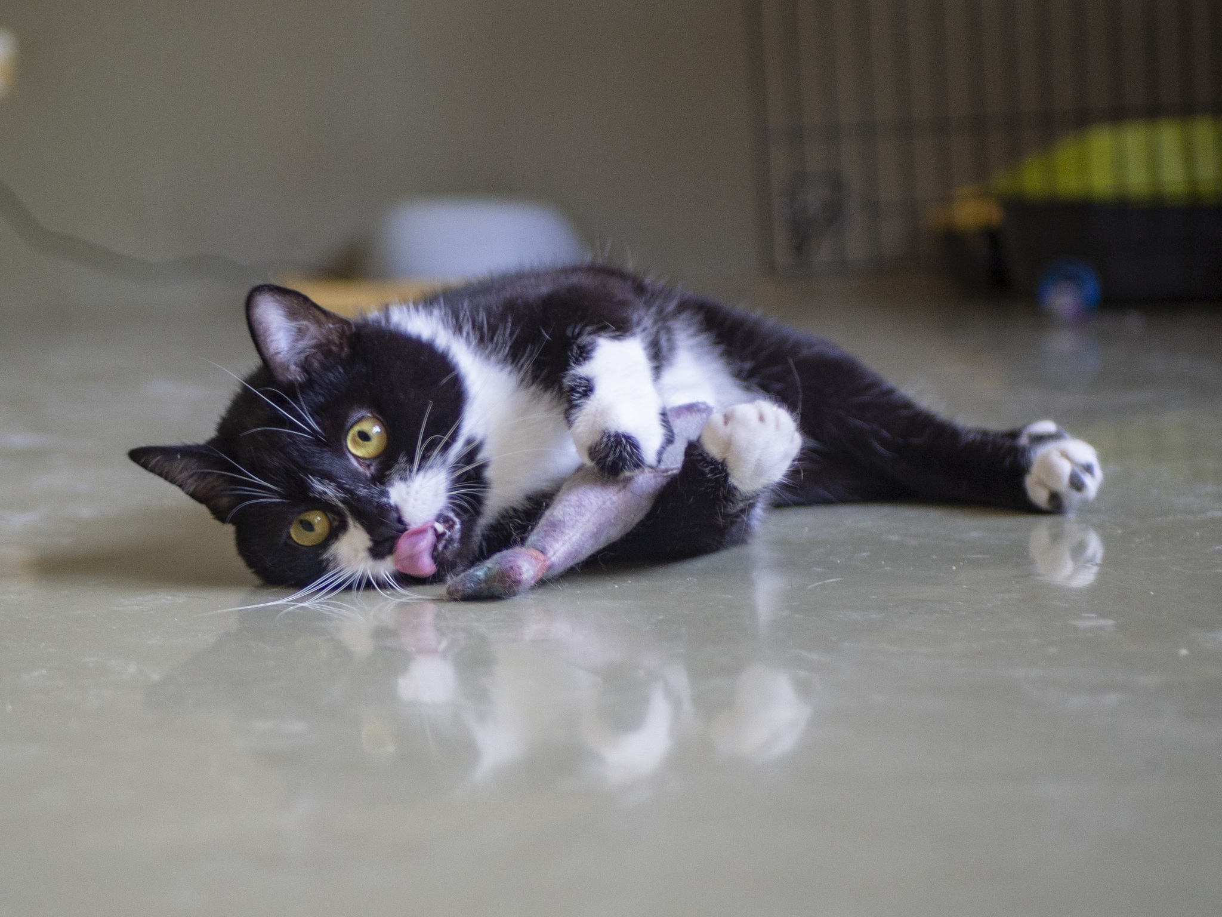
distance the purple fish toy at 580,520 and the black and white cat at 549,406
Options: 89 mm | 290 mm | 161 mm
89 mm
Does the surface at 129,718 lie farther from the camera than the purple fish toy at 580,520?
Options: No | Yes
No
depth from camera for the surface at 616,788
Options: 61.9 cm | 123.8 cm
61.9 cm
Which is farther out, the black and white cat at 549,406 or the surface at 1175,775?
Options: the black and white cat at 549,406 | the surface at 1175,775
the black and white cat at 549,406
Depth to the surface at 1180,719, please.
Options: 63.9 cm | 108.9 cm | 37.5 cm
63.9 cm
